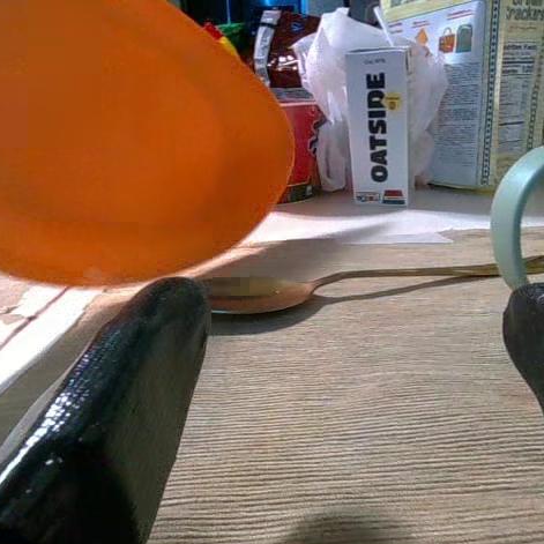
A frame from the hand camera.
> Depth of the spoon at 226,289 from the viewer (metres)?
0.214
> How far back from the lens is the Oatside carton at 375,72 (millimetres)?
333
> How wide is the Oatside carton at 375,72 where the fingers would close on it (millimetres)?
44
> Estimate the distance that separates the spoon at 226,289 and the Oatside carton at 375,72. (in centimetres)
20.9
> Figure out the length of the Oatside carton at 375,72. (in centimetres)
11.3
